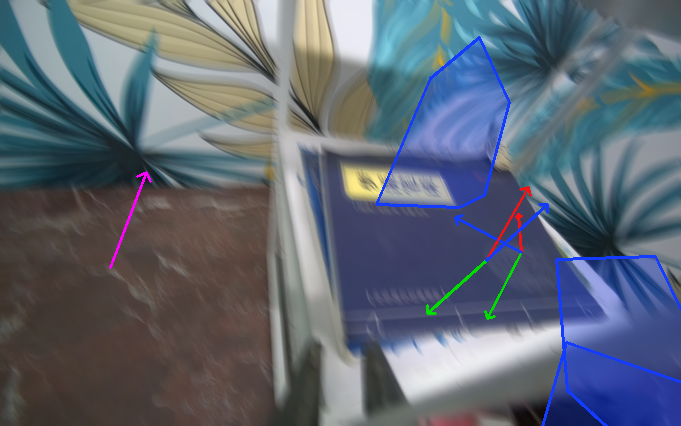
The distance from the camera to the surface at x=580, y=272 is 0.213 m.
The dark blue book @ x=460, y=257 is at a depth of 0.161 m.
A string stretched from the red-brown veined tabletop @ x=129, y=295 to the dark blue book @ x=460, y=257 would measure 0.362 m.
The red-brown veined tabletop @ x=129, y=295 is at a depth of 0.285 m.
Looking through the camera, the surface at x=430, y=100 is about 0.474 m away.
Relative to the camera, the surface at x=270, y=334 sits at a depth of 0.293 m.
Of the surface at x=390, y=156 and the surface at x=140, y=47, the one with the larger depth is the surface at x=140, y=47.
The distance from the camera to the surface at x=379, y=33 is 0.363 m.
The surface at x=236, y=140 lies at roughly 0.404 m from the camera.
